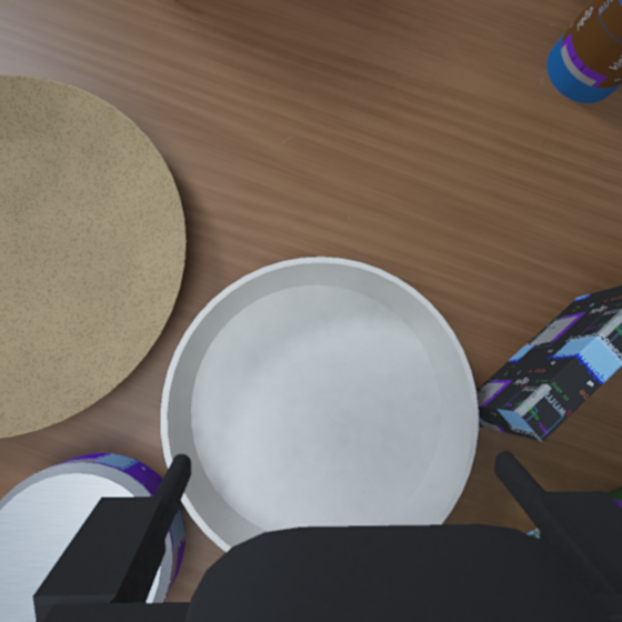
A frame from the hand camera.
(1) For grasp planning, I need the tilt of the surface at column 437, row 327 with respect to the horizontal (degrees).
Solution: 82
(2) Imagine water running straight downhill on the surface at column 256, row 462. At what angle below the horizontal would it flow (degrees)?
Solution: 0
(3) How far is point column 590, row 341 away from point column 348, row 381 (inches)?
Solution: 4
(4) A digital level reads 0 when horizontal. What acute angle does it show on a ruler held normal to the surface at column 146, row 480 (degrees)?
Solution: 0
